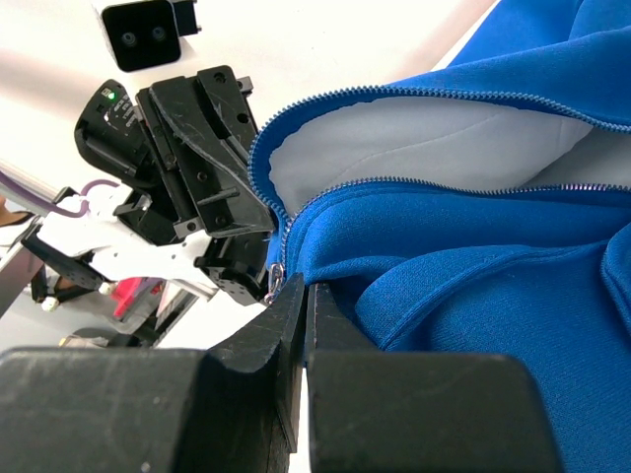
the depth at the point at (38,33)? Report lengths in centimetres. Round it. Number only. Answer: 57
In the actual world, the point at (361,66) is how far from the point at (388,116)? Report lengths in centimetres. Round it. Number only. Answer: 56
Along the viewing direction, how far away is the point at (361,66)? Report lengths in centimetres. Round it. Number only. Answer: 66
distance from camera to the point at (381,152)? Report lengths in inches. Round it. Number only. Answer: 6
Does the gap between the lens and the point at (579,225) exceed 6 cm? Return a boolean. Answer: true
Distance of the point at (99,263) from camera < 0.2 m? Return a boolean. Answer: false
